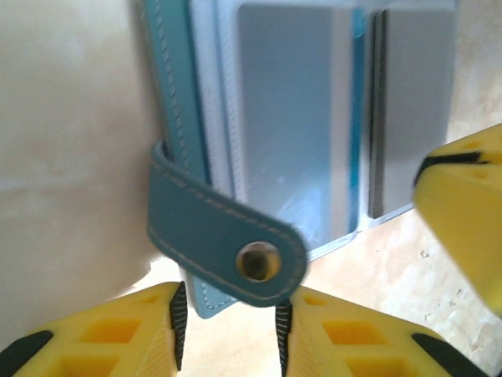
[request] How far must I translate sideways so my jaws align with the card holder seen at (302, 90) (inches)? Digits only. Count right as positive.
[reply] +0.9
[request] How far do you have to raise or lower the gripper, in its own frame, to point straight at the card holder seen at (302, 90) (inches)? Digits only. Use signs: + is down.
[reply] -2.0
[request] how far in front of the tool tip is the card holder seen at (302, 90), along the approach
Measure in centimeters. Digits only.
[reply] 4.1
